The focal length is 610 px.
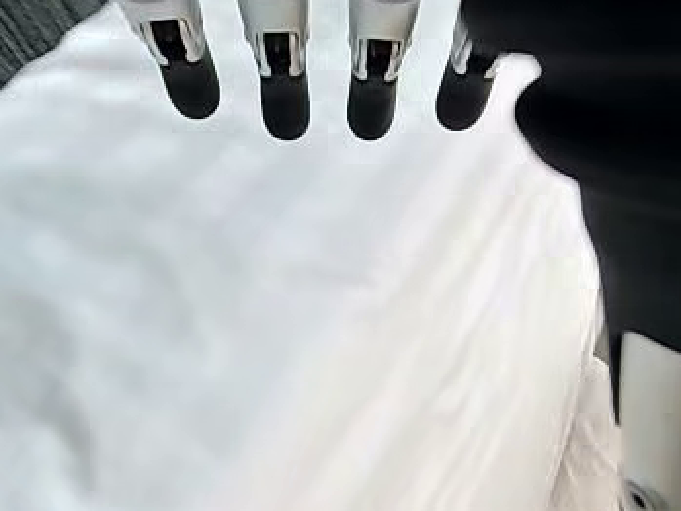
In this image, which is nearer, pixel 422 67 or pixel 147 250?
pixel 147 250

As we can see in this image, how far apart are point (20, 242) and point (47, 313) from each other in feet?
0.14

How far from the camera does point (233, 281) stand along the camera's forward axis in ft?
0.86

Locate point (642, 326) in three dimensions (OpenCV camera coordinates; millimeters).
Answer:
(34, 8, 66)

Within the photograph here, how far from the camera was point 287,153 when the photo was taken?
0.30 m

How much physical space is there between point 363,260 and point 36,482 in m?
0.15

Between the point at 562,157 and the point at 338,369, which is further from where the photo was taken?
the point at 338,369

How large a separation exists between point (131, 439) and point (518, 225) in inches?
11.12

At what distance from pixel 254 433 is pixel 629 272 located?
0.20 metres

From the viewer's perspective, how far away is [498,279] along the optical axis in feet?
1.32

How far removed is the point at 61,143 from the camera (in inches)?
12.35

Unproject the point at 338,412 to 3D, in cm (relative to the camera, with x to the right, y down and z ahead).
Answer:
(-0.1, 6.8, 26.2)

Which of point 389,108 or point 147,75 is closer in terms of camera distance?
point 389,108

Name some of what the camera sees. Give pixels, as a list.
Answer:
- white sheet (184,422)

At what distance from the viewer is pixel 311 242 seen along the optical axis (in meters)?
0.28

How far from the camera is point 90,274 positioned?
266 millimetres

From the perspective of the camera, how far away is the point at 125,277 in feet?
0.87

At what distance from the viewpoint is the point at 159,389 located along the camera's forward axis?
0.24 meters
